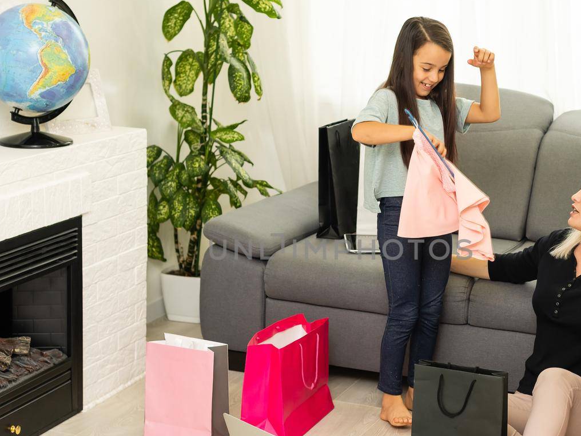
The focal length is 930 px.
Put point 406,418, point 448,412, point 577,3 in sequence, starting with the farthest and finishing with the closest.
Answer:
point 577,3 > point 406,418 > point 448,412

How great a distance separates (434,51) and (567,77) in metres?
1.25

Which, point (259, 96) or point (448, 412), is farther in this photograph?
point (259, 96)

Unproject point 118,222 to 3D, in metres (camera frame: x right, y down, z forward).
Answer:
(-0.56, 0.01, 3.06)

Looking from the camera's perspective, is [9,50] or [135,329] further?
[135,329]

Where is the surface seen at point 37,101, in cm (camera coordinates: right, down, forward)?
(-71, -33, 267)

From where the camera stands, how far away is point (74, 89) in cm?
273

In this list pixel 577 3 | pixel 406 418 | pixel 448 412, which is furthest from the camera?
pixel 577 3

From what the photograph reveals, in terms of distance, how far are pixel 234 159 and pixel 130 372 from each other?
901mm

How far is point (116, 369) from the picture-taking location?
3117 millimetres

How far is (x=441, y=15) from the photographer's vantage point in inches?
147

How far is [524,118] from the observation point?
11.2ft

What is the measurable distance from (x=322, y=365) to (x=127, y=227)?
80cm

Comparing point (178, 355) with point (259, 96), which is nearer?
point (178, 355)

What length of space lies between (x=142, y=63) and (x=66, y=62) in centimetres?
104

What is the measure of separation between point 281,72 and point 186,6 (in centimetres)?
62

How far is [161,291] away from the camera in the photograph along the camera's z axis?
3.88 metres

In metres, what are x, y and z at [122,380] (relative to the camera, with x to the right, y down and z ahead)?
(-0.57, 0.55, 3.16)

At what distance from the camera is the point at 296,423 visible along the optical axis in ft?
8.99

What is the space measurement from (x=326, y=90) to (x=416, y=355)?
151 cm

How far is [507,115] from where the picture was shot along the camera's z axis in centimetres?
344

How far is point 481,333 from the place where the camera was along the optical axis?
2.88 m

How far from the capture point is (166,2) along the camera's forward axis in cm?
381
